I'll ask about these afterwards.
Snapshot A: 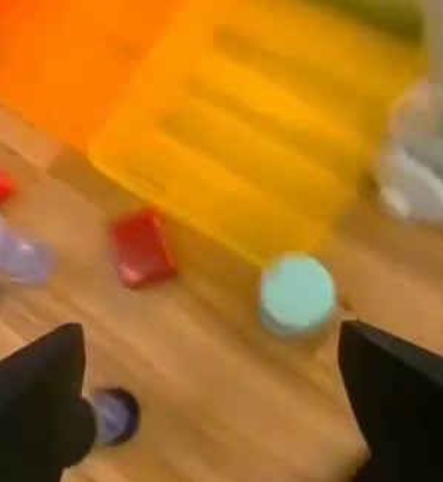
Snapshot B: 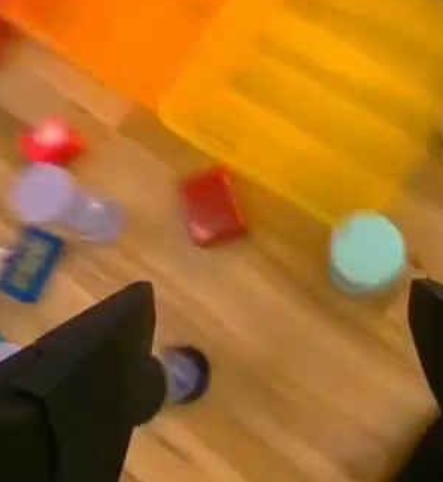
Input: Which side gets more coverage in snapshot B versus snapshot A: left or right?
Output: left
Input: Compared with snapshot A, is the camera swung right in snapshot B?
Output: no
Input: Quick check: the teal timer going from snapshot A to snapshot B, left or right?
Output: right
